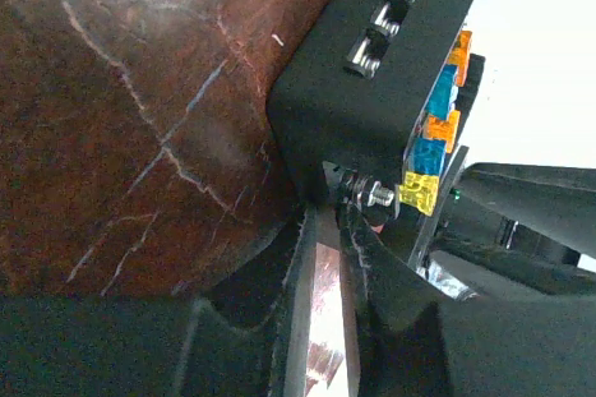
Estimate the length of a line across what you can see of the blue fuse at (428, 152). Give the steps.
Actual size ≈ 1.1 cm
Opposite edges: (427, 173), (430, 140)
Apparent size = sqrt((430 - 427)^2 + (173 - 140)^2) = 33 px
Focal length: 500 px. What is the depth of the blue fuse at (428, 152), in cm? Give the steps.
Depth = focal length * actual size / apparent size = 500 * 1.1 / 33 = 16.7 cm
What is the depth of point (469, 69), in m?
0.187
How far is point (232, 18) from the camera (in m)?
0.087
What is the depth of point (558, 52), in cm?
67.6
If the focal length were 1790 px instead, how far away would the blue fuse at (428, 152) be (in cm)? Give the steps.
Depth = focal length * actual size / apparent size = 1790 * 1.1 / 33 = 59.7 cm
